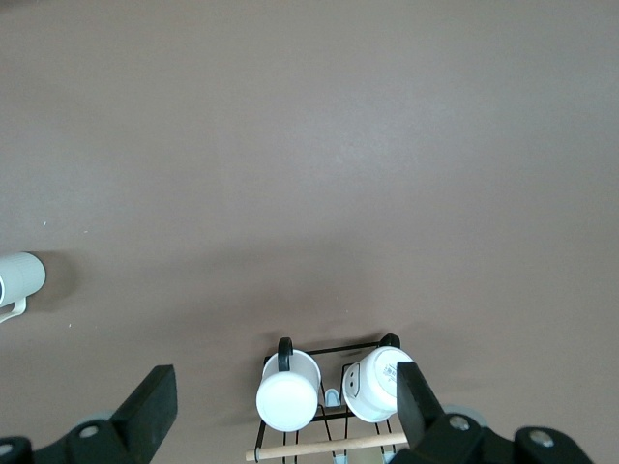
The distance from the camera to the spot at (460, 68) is 0.602 meters.
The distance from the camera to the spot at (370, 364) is 0.543 meters.
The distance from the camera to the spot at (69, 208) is 0.639 meters.
